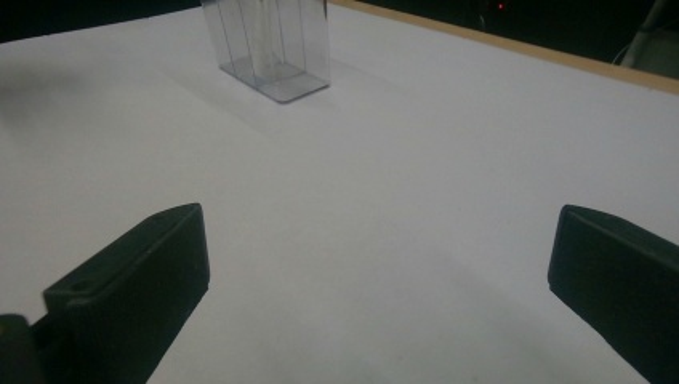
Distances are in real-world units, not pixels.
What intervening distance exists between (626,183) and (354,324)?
206 millimetres

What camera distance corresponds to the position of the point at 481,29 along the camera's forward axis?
1.836 m

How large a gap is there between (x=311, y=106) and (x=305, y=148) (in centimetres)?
6.7

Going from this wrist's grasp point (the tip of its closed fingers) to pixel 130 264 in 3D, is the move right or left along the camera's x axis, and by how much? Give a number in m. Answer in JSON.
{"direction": "left", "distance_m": 0.046}

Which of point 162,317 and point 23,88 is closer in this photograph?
point 162,317

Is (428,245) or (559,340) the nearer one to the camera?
(559,340)

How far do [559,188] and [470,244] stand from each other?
0.085m

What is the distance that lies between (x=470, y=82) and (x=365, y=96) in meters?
0.109

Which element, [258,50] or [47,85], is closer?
[258,50]

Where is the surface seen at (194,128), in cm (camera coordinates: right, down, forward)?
(-11.7, -5.1, 28.2)

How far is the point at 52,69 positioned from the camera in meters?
0.384

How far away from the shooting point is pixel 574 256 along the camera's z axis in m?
0.080

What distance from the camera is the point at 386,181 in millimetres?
229

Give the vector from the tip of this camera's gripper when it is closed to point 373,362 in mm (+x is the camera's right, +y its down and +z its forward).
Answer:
(5, 63, 29)

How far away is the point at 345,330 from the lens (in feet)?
0.497

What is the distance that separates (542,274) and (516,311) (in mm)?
28

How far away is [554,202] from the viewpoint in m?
0.213

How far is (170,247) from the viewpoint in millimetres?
72

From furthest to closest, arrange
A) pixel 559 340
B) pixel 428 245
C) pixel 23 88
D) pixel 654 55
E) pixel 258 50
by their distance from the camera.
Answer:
1. pixel 654 55
2. pixel 23 88
3. pixel 258 50
4. pixel 428 245
5. pixel 559 340

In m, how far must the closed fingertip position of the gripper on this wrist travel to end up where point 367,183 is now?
0.116

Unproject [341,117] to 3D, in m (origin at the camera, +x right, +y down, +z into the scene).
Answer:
(0.002, -0.062, 0.293)

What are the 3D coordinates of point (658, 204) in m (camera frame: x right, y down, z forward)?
(0.195, 0.008, 0.211)

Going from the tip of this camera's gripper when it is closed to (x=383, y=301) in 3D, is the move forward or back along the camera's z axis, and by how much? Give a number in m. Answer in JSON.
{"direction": "forward", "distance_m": 0.050}

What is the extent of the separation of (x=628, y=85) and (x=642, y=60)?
1.401 meters

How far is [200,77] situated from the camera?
36.3cm

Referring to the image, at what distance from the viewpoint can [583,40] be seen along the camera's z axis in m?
1.598

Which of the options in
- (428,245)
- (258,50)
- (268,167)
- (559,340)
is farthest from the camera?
(258,50)
